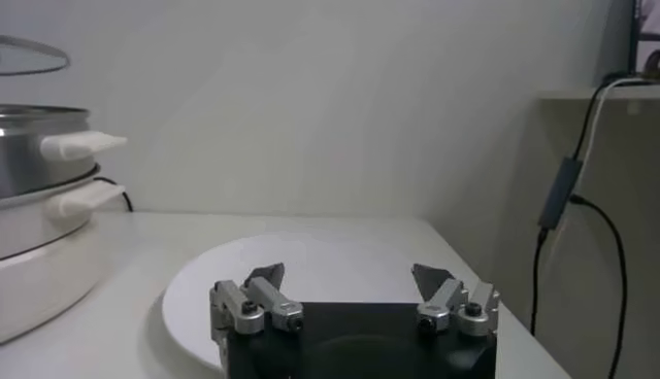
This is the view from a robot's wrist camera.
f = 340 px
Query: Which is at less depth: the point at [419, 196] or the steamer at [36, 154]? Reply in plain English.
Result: Closer: the steamer at [36, 154]
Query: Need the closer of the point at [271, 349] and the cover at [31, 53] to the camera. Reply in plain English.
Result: The point at [271, 349], I think.
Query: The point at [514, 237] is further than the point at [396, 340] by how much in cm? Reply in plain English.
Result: 63.8 centimeters.
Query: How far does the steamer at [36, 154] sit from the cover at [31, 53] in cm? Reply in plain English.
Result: Roughly 46.1 centimeters.
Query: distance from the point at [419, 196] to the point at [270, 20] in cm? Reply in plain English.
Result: ~45.9 centimeters
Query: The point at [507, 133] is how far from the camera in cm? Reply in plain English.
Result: The depth is 70.8 centimeters.
